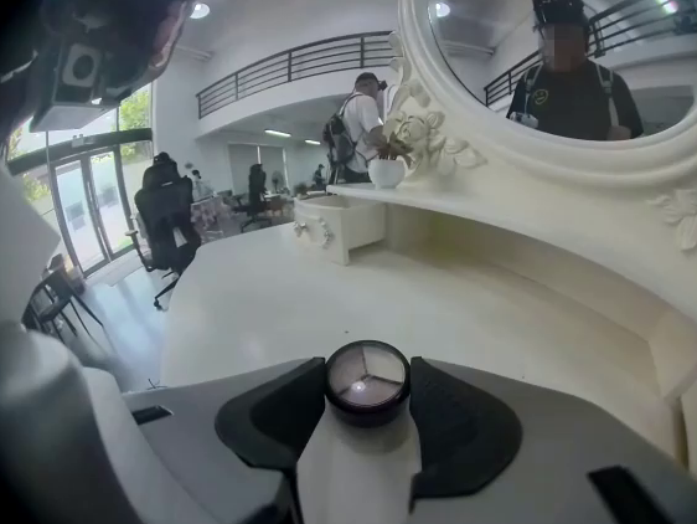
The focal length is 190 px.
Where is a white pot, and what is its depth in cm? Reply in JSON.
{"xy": [387, 171], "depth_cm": 27.5}
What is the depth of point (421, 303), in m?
0.180
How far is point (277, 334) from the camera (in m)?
0.143
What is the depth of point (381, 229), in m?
0.281
